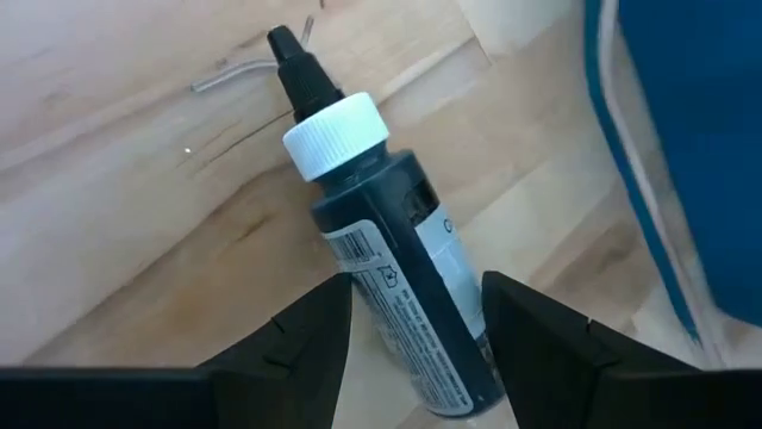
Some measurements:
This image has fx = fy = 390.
Is the white cap near (345, 129) too wide relative to a 30mm gripper opening? Write 1 for yes and 0 for no. -> 0
What displacement of the small dark bottle near (379, 215), in camera-frame left/right, up/down and forward/back, would make it coincide with the white cap near (345, 129)? [mm] -> left 8, up 21, back 0
If someone slid the small dark bottle over to the black nozzle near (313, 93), would it travel up or down in the frame? -> up
